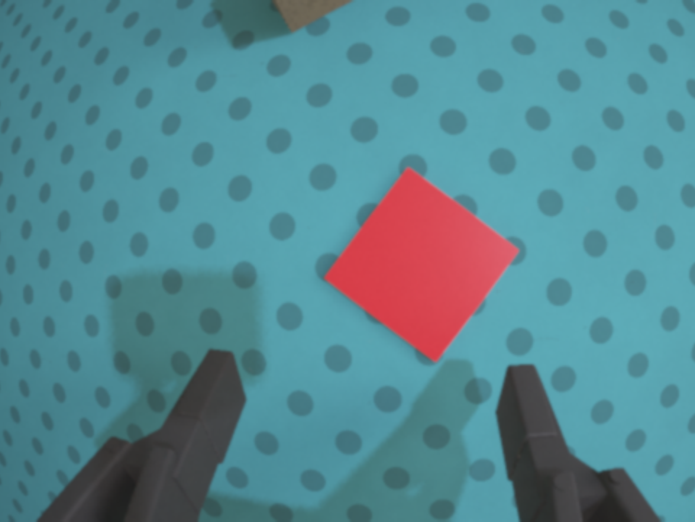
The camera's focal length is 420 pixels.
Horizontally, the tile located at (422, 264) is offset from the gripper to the right.
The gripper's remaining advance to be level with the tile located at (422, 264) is 4.1 centimetres.
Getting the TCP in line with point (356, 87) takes 0.9 centimetres left and 8.2 centimetres up.
